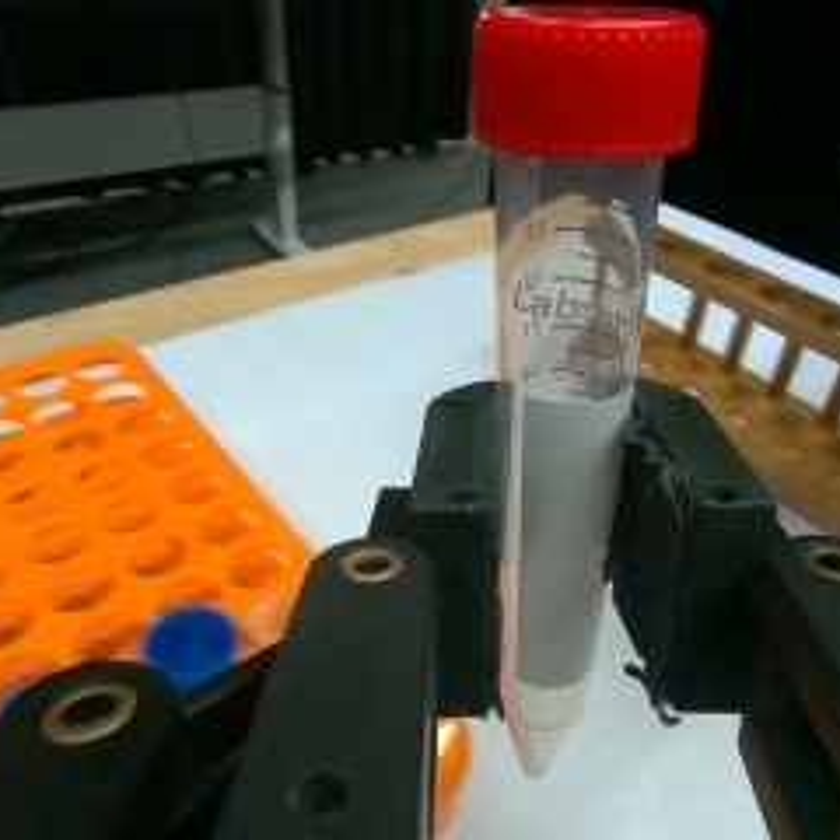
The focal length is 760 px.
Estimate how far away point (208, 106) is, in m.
1.652
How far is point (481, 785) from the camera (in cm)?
23.3
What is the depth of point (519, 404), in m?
0.084
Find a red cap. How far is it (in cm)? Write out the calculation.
Position in the image: (586, 75)
Opposite edges: (474, 84), (698, 84)
Span in the image = 698 − 474 = 224 px
Actual span ≈ 2.1 cm
Distance from the camera = focal length × actual span / span in the image = 760 × 2.1 / 224 = 7.1 cm
